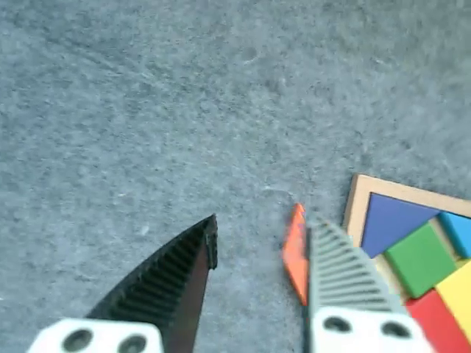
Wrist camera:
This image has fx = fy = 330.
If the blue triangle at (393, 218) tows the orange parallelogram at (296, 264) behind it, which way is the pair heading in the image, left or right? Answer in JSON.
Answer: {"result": "right"}
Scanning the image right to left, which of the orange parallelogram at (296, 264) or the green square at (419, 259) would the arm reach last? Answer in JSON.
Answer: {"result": "the orange parallelogram"}
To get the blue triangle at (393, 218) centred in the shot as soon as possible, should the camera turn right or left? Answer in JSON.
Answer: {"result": "right"}
